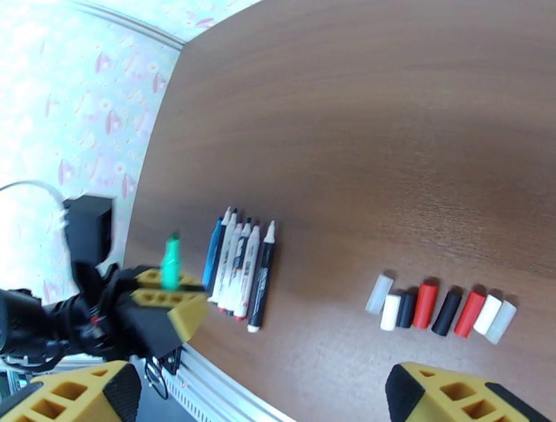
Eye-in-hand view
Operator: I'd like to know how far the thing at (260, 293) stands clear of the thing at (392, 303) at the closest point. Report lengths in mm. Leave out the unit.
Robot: 149
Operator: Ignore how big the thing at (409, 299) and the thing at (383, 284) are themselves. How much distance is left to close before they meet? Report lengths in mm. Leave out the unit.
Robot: 17
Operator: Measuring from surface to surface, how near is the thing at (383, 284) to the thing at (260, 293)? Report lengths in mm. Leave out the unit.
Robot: 130
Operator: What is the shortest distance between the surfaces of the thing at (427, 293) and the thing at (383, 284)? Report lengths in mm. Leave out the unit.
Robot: 30
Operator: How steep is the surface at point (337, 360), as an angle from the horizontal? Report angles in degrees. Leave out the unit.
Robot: 0
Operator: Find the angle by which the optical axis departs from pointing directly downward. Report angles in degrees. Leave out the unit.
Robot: 42
